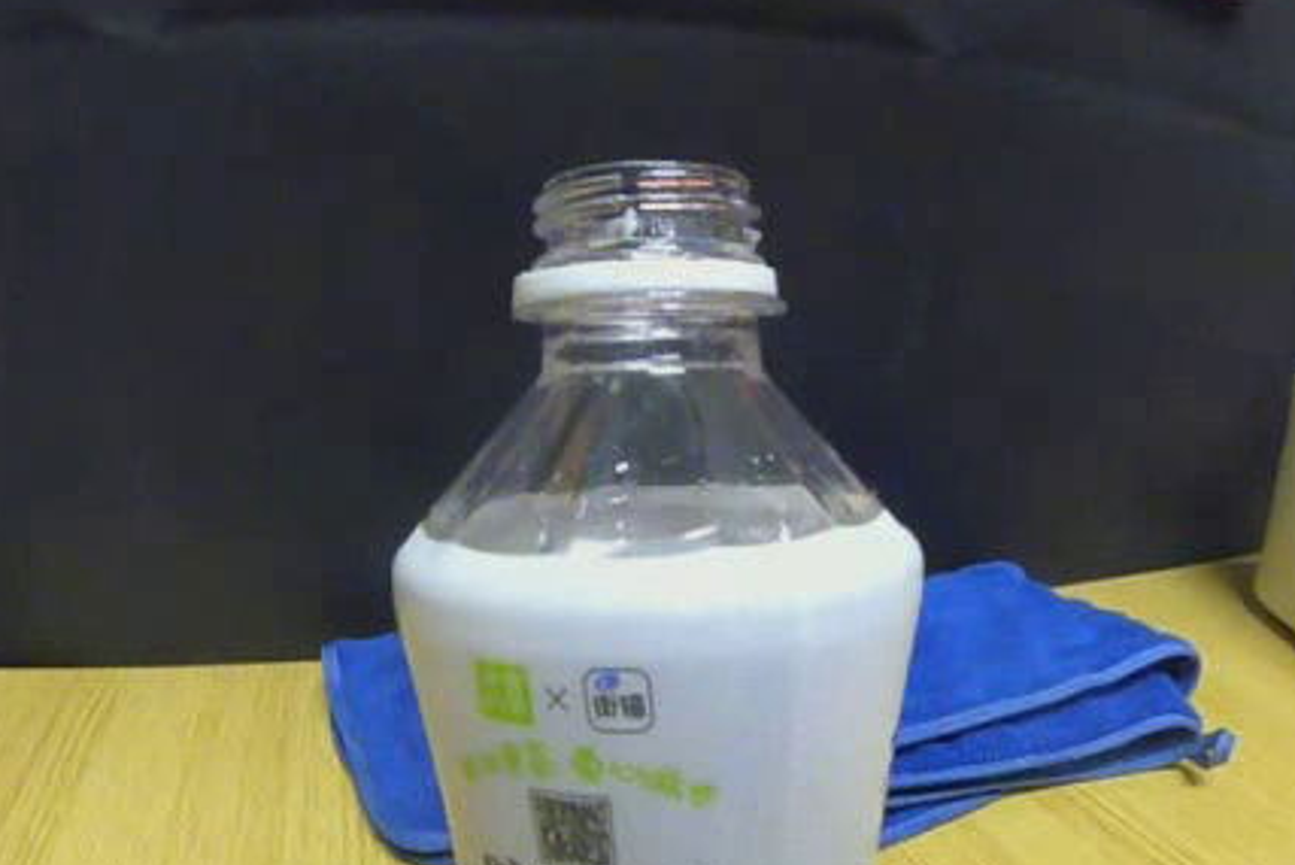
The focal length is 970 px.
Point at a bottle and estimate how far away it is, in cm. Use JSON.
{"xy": [653, 572], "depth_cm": 8.7}
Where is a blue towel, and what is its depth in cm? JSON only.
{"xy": [1044, 678], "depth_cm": 31.9}
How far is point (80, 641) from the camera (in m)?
0.377
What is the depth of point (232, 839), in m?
0.280
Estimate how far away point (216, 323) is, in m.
0.348
